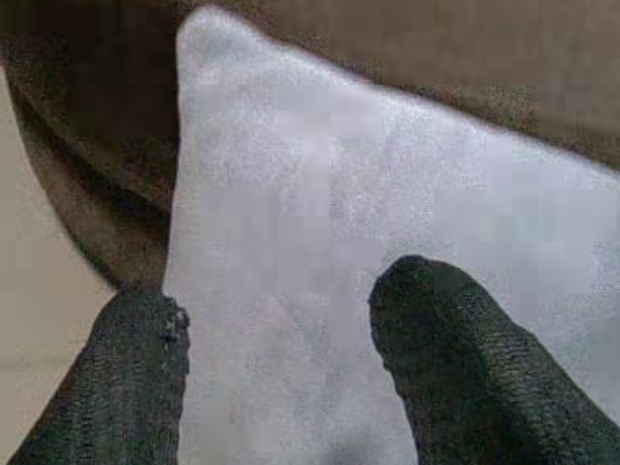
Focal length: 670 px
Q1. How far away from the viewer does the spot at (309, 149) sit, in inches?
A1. About 8.4 in

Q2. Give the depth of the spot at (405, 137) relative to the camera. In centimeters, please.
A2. About 21.6 cm

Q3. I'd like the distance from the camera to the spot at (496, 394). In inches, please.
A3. About 2.9 in

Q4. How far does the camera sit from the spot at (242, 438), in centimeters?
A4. About 22.9 cm

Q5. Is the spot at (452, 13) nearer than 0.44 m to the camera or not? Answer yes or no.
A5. Yes

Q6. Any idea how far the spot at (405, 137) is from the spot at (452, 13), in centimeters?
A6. About 8.2 cm

